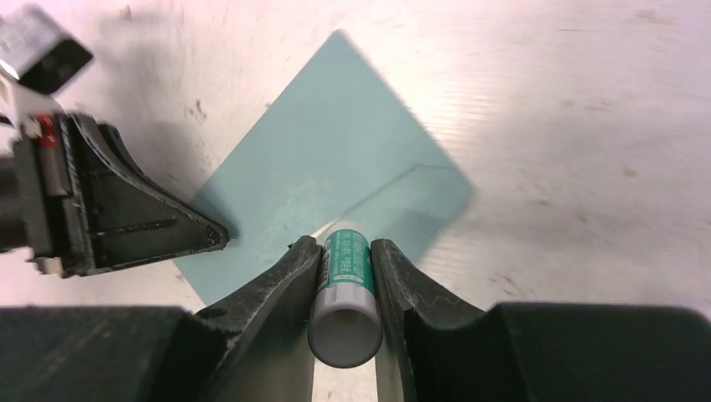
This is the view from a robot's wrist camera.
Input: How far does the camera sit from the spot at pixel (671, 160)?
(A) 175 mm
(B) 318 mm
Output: (A) 175 mm
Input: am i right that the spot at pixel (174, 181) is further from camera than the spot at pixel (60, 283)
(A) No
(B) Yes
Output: (A) No
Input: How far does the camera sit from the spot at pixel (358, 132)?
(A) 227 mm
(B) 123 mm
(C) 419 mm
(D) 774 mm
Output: (A) 227 mm
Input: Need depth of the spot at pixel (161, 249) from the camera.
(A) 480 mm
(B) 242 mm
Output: (B) 242 mm
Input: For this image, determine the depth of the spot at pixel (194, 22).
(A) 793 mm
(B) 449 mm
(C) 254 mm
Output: (C) 254 mm
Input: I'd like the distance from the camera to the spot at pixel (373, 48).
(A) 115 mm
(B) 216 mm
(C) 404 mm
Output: (B) 216 mm
